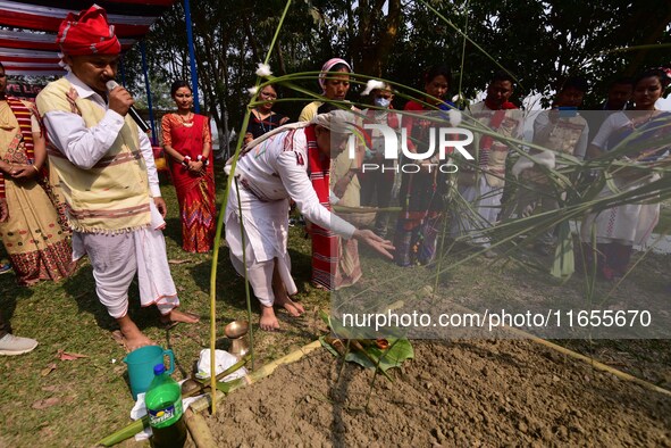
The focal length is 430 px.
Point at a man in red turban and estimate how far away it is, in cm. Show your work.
Location: (108, 175)
Edges: (70, 15), (149, 342)
Apparent span = sqrt((149 - 70)^2 + (342 - 15)^2) = 336 px
True span ≈ 169.7 cm
Distance = focal length * true span / apparent span = 430 * 169.7 / 336 = 217.2 cm
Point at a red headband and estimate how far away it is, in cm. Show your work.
Location: (87, 34)
Edges: (58, 31), (116, 36)
Apparent span = sqrt((116 - 58)^2 + (36 - 31)^2) = 58 px
True span ≈ 26.4 cm
Distance = focal length * true span / apparent span = 430 * 26.4 / 58 = 195.7 cm
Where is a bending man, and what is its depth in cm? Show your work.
Location: (269, 205)
Edges: (260, 325), (317, 116)
Apparent span = sqrt((317 - 260)^2 + (325 - 116)^2) = 217 px
True span ≈ 125.9 cm
Distance = focal length * true span / apparent span = 430 * 125.9 / 217 = 249.5 cm
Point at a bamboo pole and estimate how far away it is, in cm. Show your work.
Location: (256, 375)
Edges: (192, 408), (320, 342)
Apparent span = sqrt((320 - 192)^2 + (408 - 342)^2) = 144 px
True span ≈ 67.8 cm
Distance = focal length * true span / apparent span = 430 * 67.8 / 144 = 202.5 cm
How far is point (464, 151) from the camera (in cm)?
137.2
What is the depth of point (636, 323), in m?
1.491
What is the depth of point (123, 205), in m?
2.224
